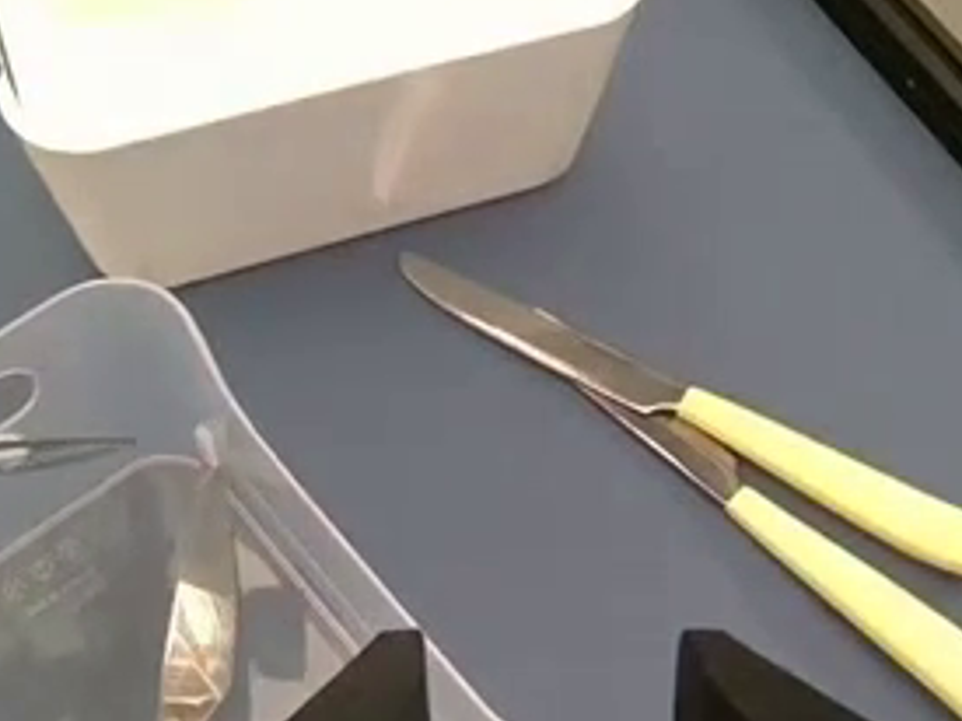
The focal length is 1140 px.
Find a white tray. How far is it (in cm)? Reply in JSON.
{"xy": [341, 29], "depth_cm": 43.4}
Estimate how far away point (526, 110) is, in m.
0.355
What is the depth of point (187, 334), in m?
0.297
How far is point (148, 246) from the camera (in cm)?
35.8
